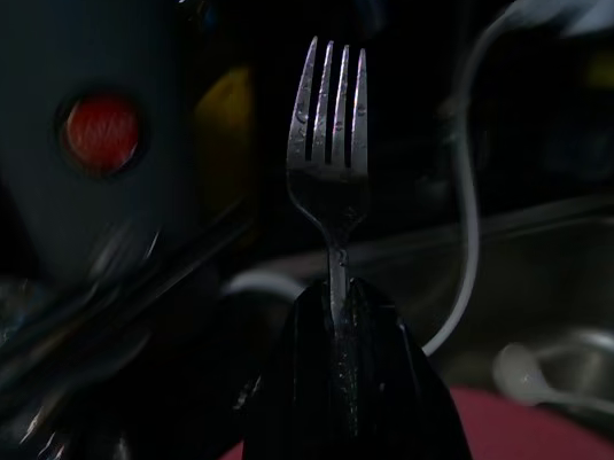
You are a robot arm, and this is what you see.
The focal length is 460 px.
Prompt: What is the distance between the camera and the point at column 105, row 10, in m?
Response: 0.227

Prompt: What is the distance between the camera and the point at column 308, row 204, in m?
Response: 0.108

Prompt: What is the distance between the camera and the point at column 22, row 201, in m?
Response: 0.265

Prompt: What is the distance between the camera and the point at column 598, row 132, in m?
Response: 0.572

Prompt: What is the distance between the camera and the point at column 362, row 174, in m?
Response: 0.111

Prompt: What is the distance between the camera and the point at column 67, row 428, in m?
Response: 0.218

